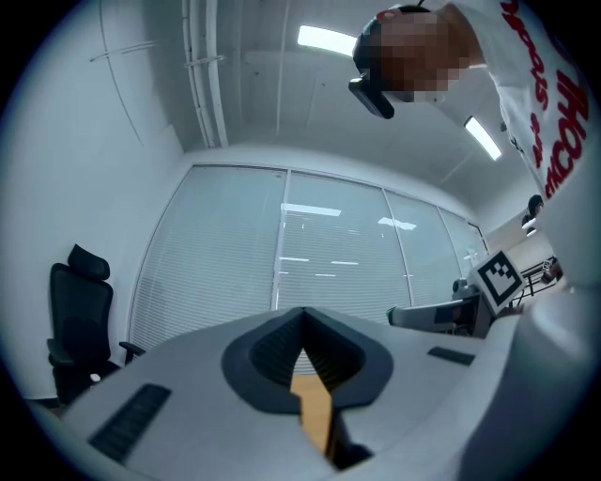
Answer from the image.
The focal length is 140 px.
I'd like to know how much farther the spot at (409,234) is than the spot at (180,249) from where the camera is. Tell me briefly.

13.3 in farther.

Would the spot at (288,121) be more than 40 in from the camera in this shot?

yes

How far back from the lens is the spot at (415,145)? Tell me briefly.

Depth: 66.2 in.

